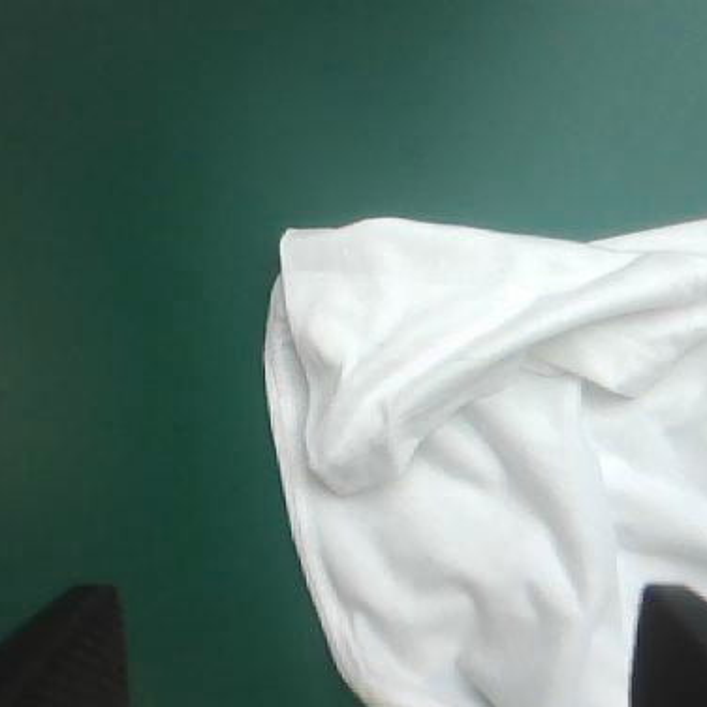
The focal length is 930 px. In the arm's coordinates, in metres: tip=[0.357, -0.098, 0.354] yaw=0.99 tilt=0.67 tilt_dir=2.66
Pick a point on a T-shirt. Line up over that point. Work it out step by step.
T-shirt: at (534, 435)
Where the gripper would land: (436, 681)
Gap right in the picture ≈ 0.044 m
Gap up in the picture ≈ 0.092 m
Picture right, in the arm's axes = (cos(yaw), sin(yaw)) = (cos(0.99), sin(0.99)) = (0.549, 0.836)
Picture up, in the arm's axes = (-sin(yaw), cos(yaw)) = (-0.836, 0.549)
Move = gap right · picture right + gap up · picture up = 0.044 · (0.549, 0.836) + 0.092 · (-0.836, 0.549) = (-0.053, 0.087) m
New position = tip + move = (0.357, -0.098) + (-0.053, 0.087) = (0.304, -0.011) m
Length of the move = √((-0.053)² + 0.087²) = 0.102 m
Lined up already (within 0.02 m)? 0.102 ≥ 0.02, so no
